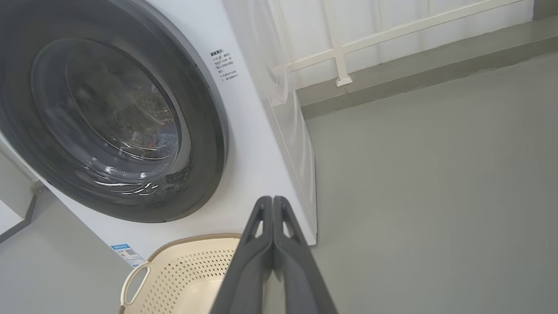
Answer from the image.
<question>Estimate, in the real 3D scene, the distance from point x=412, y=153 to point x=423, y=46. Use inches. Round it.</question>
<answer>Approx. 31 in.</answer>
<question>Range to point x=423, y=46 in inches? Round it.</question>
<answer>Approx. 54 in.</answer>
<question>Let me know how far beyond point x=412, y=153 point x=472, y=22 sits along the viewing direction. Use inches. Round it.</question>
<answer>Approx. 17 in.</answer>
<question>If you measured from the camera, how much farther would point x=27, y=283 be than point x=192, y=14 in inches? Round it.</question>
<answer>Approx. 22 in.</answer>
